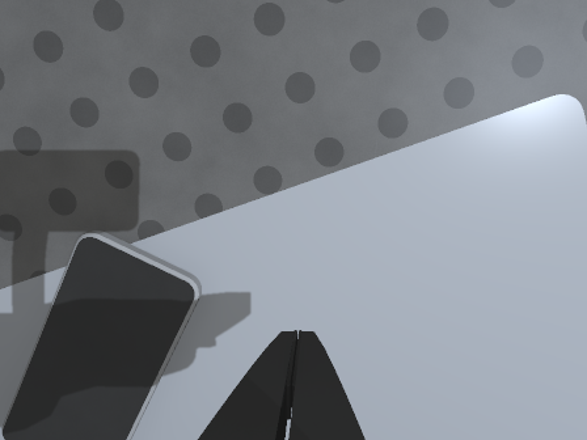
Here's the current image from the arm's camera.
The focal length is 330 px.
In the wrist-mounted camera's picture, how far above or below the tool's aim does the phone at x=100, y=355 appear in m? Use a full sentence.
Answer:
Looking through the wrist camera, the vertical separation between the gripper's forward line and the phone at x=100, y=355 is 0.044 m down.
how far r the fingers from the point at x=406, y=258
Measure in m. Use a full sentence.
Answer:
The gap from the gripper tips to the point at x=406, y=258 is around 0.085 m.
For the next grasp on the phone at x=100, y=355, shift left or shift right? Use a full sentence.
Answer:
Aligning the TCP with the phone at x=100, y=355 requires a shift to the left.
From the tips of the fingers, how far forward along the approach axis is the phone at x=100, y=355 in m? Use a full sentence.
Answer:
Along the gripper's pointing direction, the phone at x=100, y=355 lies ahead of the fingertips by 0.053 m.
